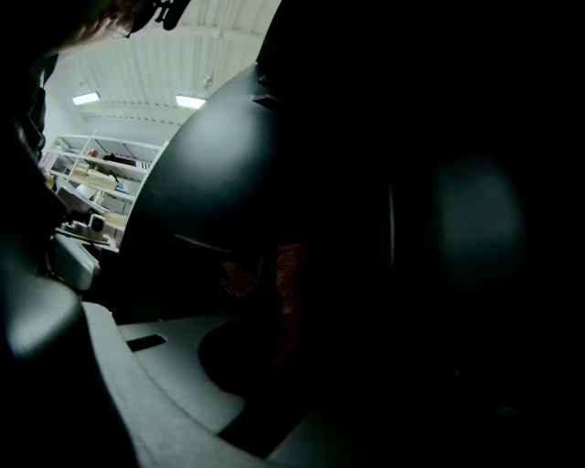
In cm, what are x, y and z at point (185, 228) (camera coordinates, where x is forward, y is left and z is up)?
(9.6, 8.9, 0.2)

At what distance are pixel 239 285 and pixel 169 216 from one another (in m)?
0.083

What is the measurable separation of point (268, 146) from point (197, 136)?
7.4 cm

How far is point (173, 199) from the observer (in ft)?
0.308

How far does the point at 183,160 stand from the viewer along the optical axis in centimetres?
9.9

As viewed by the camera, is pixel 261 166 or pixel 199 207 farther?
pixel 261 166

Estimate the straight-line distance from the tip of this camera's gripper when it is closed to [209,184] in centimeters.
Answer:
11.5

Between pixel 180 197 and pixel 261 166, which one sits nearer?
pixel 180 197

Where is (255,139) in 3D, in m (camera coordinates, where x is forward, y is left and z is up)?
(0.131, 0.041, 0.099)

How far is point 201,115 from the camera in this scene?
10.9 centimetres

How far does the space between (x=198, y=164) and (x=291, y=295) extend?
5.41 inches

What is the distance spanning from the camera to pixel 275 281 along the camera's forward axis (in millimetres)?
101

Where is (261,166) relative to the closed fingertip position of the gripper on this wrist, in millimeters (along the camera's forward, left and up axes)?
(25, 25, 118)

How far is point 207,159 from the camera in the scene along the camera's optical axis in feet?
0.355

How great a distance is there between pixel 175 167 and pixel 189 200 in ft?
0.120

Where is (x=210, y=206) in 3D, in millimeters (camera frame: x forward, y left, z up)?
(107, 71, 21)

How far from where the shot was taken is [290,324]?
0.088 metres

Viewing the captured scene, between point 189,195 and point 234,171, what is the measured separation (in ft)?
0.150

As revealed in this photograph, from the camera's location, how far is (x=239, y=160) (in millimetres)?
122

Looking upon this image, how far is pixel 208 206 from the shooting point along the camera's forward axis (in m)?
0.106

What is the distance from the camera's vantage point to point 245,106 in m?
0.131

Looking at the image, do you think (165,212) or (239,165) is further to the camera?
(239,165)
